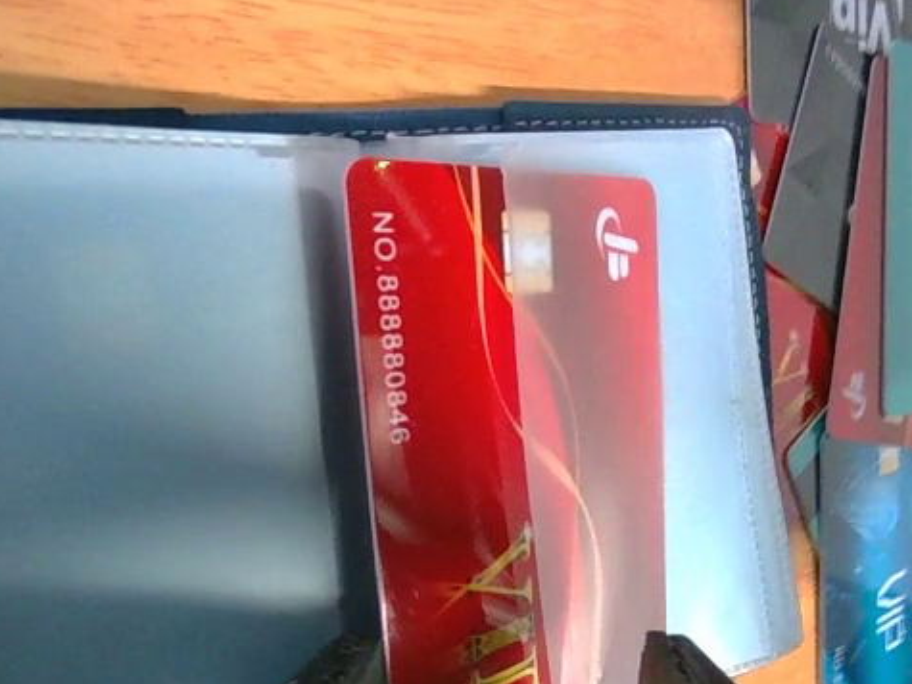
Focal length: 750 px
Using only one horizontal arrow key, which one, left or right, walks a crosshair from the red VIP card at 509,366 onto the blue VIP card at 878,490? Answer: right
Answer true or false: in the wrist camera view, the gripper is to the left of the blue VIP card at 878,490. Answer: true
Viewed upside down, would the red VIP card at 509,366 look lower in the photo than the blue VIP card at 878,490? Answer: yes
